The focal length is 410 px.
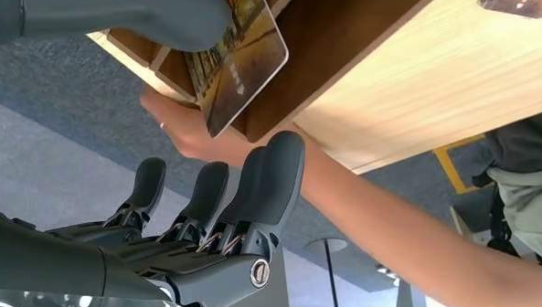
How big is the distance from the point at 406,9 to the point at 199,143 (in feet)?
0.827

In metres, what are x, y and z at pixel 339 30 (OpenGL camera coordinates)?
(0.027, 0.049, -0.168)

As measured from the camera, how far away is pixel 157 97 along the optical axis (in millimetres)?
355

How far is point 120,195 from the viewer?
5.966 feet

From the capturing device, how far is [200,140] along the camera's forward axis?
0.362 m

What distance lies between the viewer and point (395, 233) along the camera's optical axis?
0.418 metres

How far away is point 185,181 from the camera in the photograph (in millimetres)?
1786

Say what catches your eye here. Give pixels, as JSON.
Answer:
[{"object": "card", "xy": [236, 47]}]

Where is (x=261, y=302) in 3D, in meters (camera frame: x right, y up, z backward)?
(-0.026, -0.400, -1.084)

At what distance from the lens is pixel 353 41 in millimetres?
159

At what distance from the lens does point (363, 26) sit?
0.514 ft

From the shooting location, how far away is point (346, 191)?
1.346 feet
